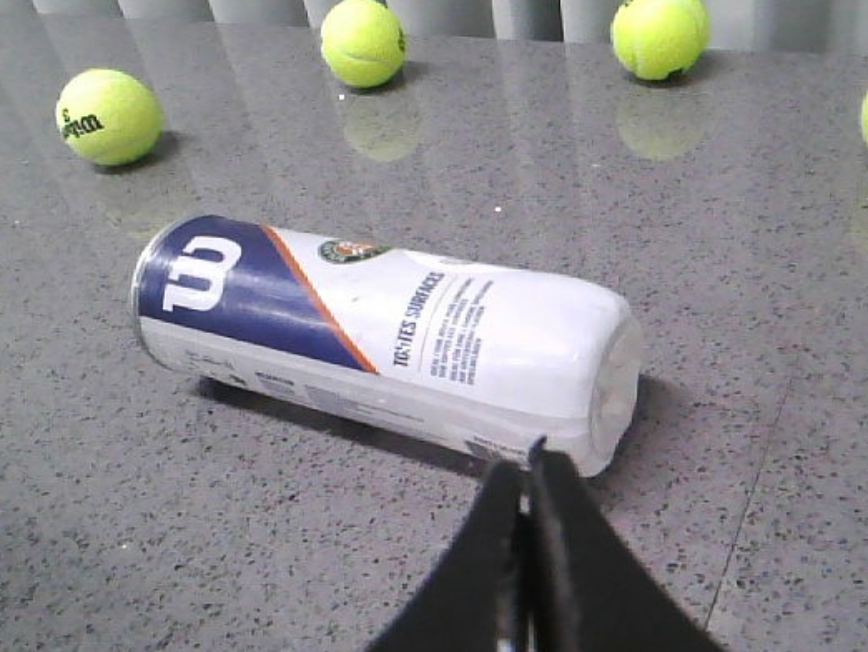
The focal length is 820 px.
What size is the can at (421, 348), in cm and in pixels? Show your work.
True size ≈ 21.7 cm
Opposite edges: (132, 300), (635, 385)
Apparent size = √((635 - 132)² + (385 - 300)²) = 510 px
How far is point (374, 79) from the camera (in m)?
0.647
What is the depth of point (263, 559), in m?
0.304
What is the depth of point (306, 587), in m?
0.292
